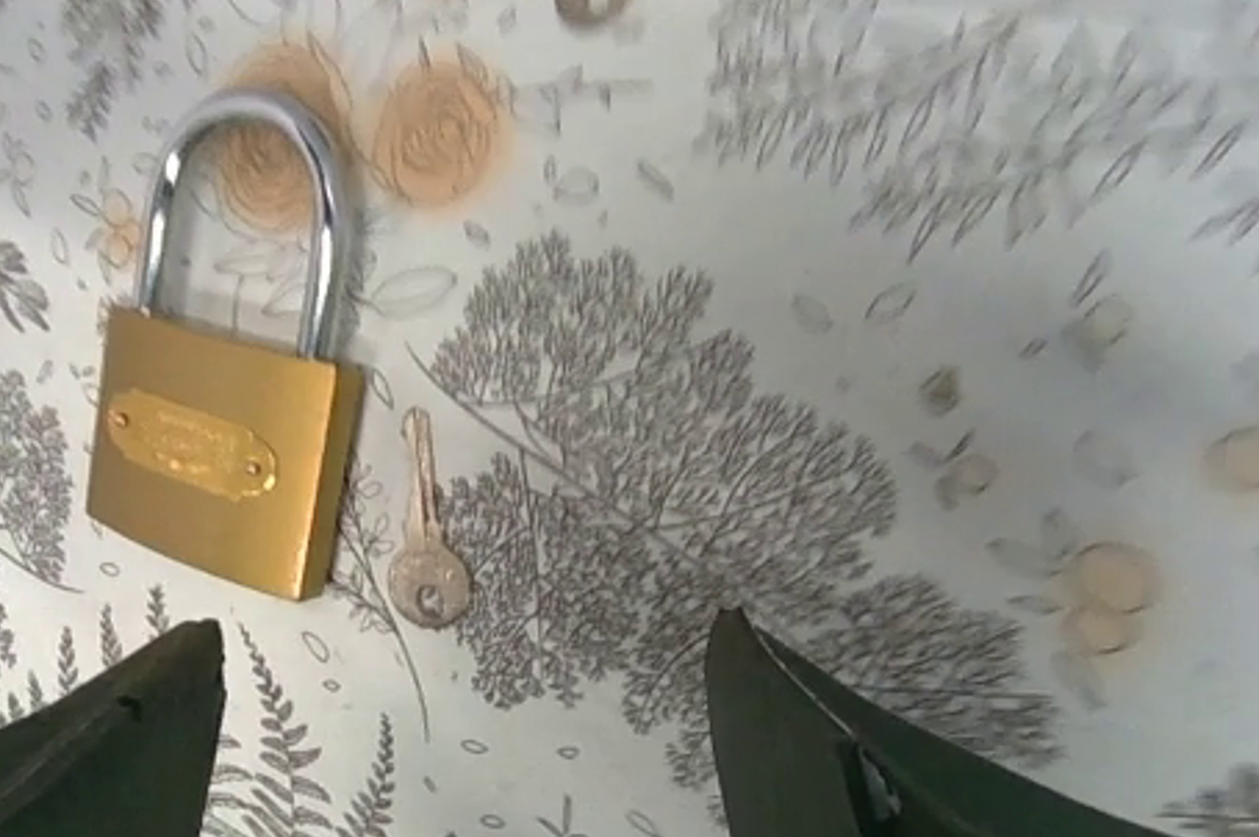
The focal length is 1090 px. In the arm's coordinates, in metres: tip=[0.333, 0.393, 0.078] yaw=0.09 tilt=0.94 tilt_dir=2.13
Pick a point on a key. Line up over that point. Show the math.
Key: at (428, 577)
Going straight down, the gripper lands at: (639, 596)
Offset right in the image ~ -0.046 m
Offset up in the image ~ 0.000 m
Image right, in the arm's axes = (cos(yaw), sin(yaw)) = (cos(0.09), sin(0.09)) = (0.996, 0.090)
Image up, in the arm's axes = (-sin(yaw), cos(yaw)) = (-0.090, 0.996)
Move = offset right * image right + offset up * image up = -0.046 * (0.996, 0.090) + 0.000 * (-0.090, 0.996) = (-0.046, -0.004) m
Target = tip + move = (0.333, 0.393) + (-0.046, -0.004) = (0.287, 0.389) m
Length of the move = sqrt((-0.046)**2 + (-0.004)**2) = 0.046 m
Lined up to begin with (within 0.02 m)? 0.046 >= 0.02, so no
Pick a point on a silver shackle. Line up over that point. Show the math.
Silver shackle: at (237, 106)
Going straight down, the gripper lands at: (639, 596)
Offset right in the image ~ -0.088 m
Offset up in the image ~ 0.098 m
Image right, in the arm's axes = (cos(yaw), sin(yaw)) = (cos(0.09), sin(0.09)) = (0.996, 0.090)
Image up, in the arm's axes = (-sin(yaw), cos(yaw)) = (-0.090, 0.996)
Move = offset right * image right + offset up * image up = -0.088 * (0.996, 0.090) + 0.098 * (-0.090, 0.996) = (-0.096, 0.090) m
Target = tip + move = (0.333, 0.393) + (-0.096, 0.090) = (0.237, 0.483) m
Length of the move = sqrt((-0.096)**2 + 0.090**2) = 0.132 m
Lined up to begin with (within 0.02 m)? 0.132 >= 0.02, so no
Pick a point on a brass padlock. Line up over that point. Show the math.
Brass padlock: at (226, 433)
Going straight down, the gripper lands at: (639, 596)
Offset right in the image ~ -0.085 m
Offset up in the image ~ 0.030 m
Image right, in the arm's axes = (cos(yaw), sin(yaw)) = (cos(0.09), sin(0.09)) = (0.996, 0.090)
Image up, in the arm's axes = (-sin(yaw), cos(yaw)) = (-0.090, 0.996)
Move = offset right * image right + offset up * image up = -0.085 * (0.996, 0.090) + 0.030 * (-0.090, 0.996) = (-0.087, 0.022) m
Target = tip + move = (0.333, 0.393) + (-0.087, 0.022) = (0.246, 0.415) m
Length of the move = sqrt((-0.087)**2 + 0.022**2) = 0.090 m
Lined up to begin with (within 0.02 m)? 0.090 >= 0.02, so no
